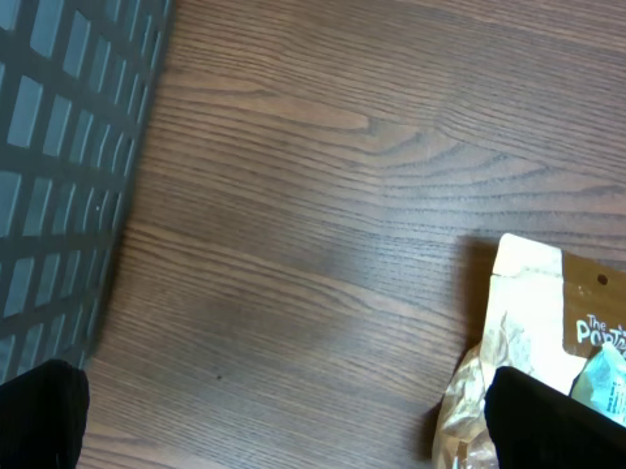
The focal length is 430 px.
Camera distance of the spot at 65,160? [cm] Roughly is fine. 20 centimetres
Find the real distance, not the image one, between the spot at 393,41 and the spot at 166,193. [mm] 202 millimetres
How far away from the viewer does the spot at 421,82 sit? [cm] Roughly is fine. 31 centimetres
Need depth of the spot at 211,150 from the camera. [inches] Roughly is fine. 12 inches
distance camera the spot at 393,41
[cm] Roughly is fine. 31 centimetres
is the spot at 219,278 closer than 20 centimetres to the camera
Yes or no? no
